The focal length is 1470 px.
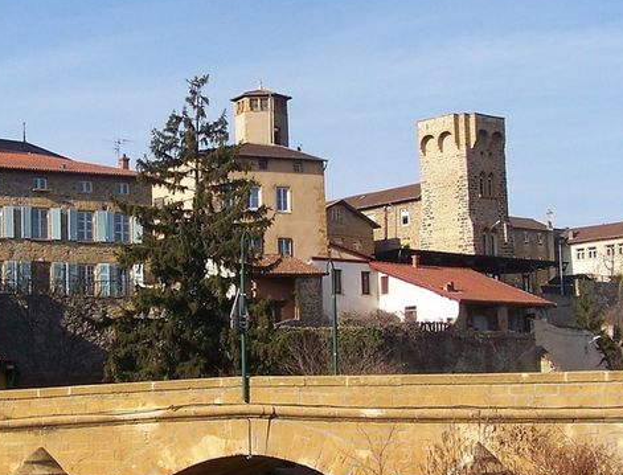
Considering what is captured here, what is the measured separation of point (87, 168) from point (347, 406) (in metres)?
38.1

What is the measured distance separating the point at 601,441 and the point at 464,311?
4054cm

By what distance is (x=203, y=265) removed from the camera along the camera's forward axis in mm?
42720

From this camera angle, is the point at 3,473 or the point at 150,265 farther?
the point at 150,265

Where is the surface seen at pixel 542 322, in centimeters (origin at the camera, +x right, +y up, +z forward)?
(1044, -383, 6780)

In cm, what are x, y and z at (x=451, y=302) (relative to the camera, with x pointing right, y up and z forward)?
(595, -276, 6353)

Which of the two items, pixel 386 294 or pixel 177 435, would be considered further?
pixel 386 294

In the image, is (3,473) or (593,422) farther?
(3,473)

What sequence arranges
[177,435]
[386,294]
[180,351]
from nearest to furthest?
[177,435] → [180,351] → [386,294]

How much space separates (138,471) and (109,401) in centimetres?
153

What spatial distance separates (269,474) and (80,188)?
77.1 feet

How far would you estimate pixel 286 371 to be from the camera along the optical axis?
49.5 m

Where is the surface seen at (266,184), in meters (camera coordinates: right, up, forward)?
(-2.07, 2.43, 67.67)

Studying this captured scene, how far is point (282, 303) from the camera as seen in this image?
6118cm

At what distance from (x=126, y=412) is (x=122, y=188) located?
34.6 m

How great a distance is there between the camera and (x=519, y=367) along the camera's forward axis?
6310 cm

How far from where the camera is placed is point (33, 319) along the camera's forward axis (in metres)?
54.8

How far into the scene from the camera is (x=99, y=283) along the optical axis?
59.4 m

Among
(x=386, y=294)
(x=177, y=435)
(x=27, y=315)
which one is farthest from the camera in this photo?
(x=386, y=294)

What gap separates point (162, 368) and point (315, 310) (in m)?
21.2

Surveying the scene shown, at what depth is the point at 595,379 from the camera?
2348cm

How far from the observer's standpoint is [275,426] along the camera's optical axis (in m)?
26.7

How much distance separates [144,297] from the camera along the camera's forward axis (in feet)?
139
